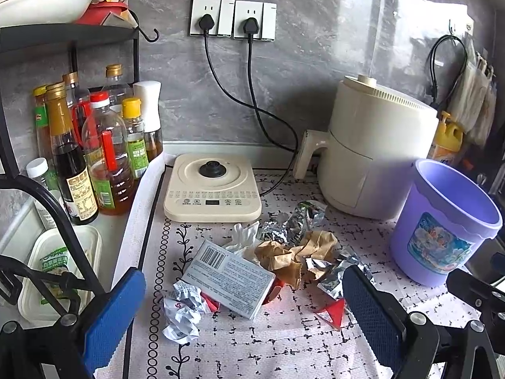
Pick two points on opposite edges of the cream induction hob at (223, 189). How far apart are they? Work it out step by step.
Actual span ≈ 17.0 cm
Opposite edges: (168, 187), (258, 191)
Span in the image = √((258 - 168)² + (191 - 187)²) = 90 px
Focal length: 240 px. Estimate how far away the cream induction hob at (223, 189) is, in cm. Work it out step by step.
Depth = focal length · actual span / span in the image = 240 · 17.0 / 90 = 45.3 cm
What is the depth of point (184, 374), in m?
0.213
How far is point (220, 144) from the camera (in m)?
0.571
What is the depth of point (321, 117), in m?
0.557
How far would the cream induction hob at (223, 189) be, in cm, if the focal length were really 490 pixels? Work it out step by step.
Depth = focal length · actual span / span in the image = 490 · 17.0 / 90 = 92.6 cm
